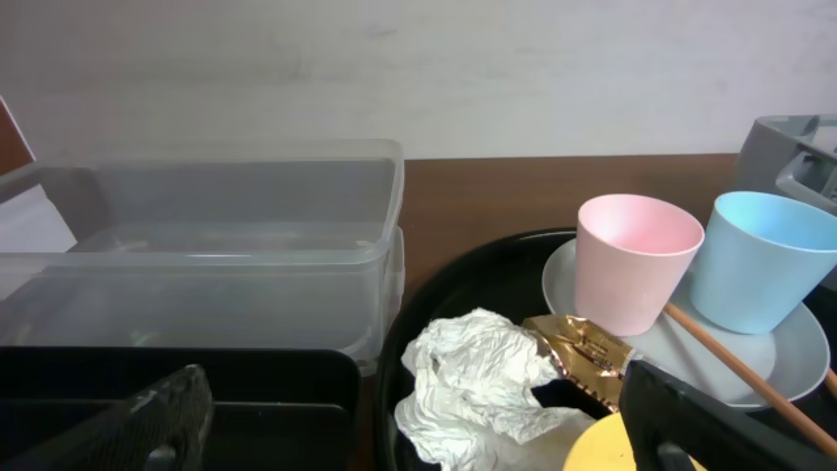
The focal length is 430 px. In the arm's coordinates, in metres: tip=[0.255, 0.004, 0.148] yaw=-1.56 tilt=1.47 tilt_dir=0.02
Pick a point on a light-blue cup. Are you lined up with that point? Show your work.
Light-blue cup: pixel (761, 257)
Spot straight below the gripper: below the image
Gap right in the image ≈ 0.218 m
Gap up in the image ≈ 0.158 m
Image right, in the arm's axes = (cos(yaw), sin(yaw)) = (cos(-1.56), sin(-1.56)) = (0.011, -1.000)
Image up, in the arm's axes = (-sin(yaw), cos(yaw)) = (1.000, 0.011)
Move = gap right × image right + gap up × image up = 0.218 × (0.011, -1.000) + 0.158 × (1.000, 0.011) = (0.160, -0.216) m
Target = tip + move = (0.255, 0.004) + (0.160, -0.216) = (0.415, -0.212) m
Distance to move = √(0.160² + (-0.216)²) = 0.269 m
Lined up (within 0.02 m)? 0.269 ≥ 0.02, so no
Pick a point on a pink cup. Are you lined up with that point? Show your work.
Pink cup: pixel (637, 259)
Spot straight below the gripper: below the image
Gap right in the image ≈ 0.136 m
Gap up in the image ≈ 0.154 m
Image right, in the arm's axes = (cos(yaw), sin(yaw)) = (cos(-1.56), sin(-1.56)) = (0.011, -1.000)
Image up, in the arm's axes = (-sin(yaw), cos(yaw)) = (1.000, 0.011)
Move = gap right × image right + gap up × image up = 0.136 × (0.011, -1.000) + 0.154 × (1.000, 0.011) = (0.155, -0.134) m
Target = tip + move = (0.255, 0.004) + (0.155, -0.134) = (0.410, -0.130) m
Distance to move = √(0.155² + (-0.134)²) = 0.205 m
Lined up (within 0.02 m)? 0.205 ≥ 0.02, so no
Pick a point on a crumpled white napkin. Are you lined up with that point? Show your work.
Crumpled white napkin: pixel (474, 383)
Spot straight below the gripper: below the image
Gap right in the image ≈ 0.031 m
Gap up in the image ≈ 0.104 m
Image right, in the arm's axes = (cos(yaw), sin(yaw)) = (cos(-1.56), sin(-1.56)) = (0.011, -1.000)
Image up, in the arm's axes = (-sin(yaw), cos(yaw)) = (1.000, 0.011)
Move = gap right × image right + gap up × image up = 0.031 × (0.011, -1.000) + 0.104 × (1.000, 0.011) = (0.104, -0.030) m
Target = tip + move = (0.255, 0.004) + (0.104, -0.030) = (0.359, -0.026) m
Distance to move = √(0.104² + (-0.030)²) = 0.108 m
Lined up (within 0.02 m)? 0.108 ≥ 0.02, so no
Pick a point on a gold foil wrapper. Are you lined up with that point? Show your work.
Gold foil wrapper: pixel (585, 353)
Spot straight below the gripper: below the image
Gap right in the image ≈ 0.102 m
Gap up in the image ≈ 0.123 m
Image right, in the arm's axes = (cos(yaw), sin(yaw)) = (cos(-1.56), sin(-1.56)) = (0.011, -1.000)
Image up, in the arm's axes = (-sin(yaw), cos(yaw)) = (1.000, 0.011)
Move = gap right × image right + gap up × image up = 0.102 × (0.011, -1.000) + 0.123 × (1.000, 0.011) = (0.124, -0.101) m
Target = tip + move = (0.255, 0.004) + (0.124, -0.101) = (0.379, -0.097) m
Distance to move = √(0.124² + (-0.101)²) = 0.160 m
Lined up (within 0.02 m)? 0.160 ≥ 0.02, so no
